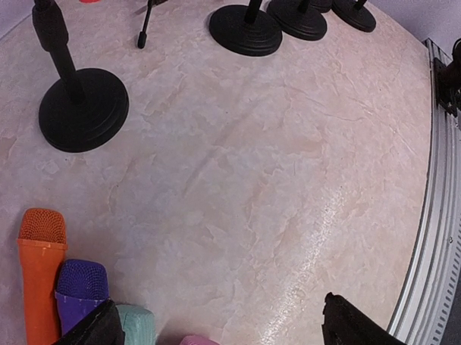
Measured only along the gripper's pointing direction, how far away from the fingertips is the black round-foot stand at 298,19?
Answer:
15.6 in along the approach axis.
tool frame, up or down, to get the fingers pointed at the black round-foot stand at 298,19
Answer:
You'd move up.
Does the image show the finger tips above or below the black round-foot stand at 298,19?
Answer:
In the image, the finger tips are below the black round-foot stand at 298,19.
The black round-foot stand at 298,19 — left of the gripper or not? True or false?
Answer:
False.
